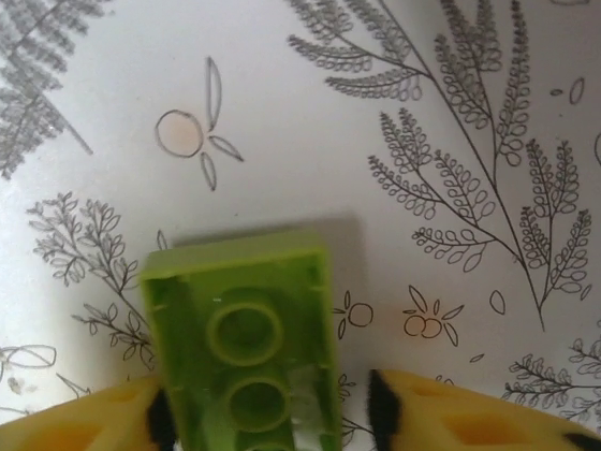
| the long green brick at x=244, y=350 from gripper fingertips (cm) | 2.2 |
